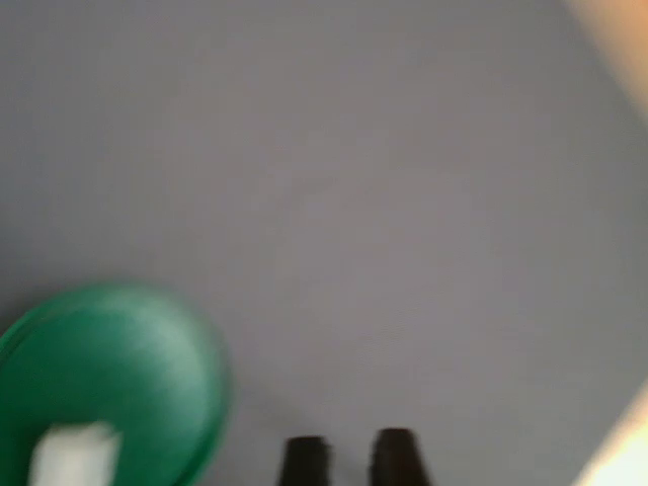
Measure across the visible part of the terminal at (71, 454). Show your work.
Actual size: about 2.9 cm
Endpoints: (33, 454), (116, 454)
Apparent size = 116 - 33 = 83 px
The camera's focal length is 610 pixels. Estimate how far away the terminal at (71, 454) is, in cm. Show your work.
Depth = focal length * actual size / apparent size = 610 * 2.9 / 83 = 21.3 cm
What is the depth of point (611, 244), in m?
0.294
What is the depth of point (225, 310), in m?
0.243
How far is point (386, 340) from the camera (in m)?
0.264
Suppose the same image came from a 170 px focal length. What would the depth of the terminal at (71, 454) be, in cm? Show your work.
Depth = focal length * actual size / apparent size = 170 * 2.9 / 83 = 5.9 cm
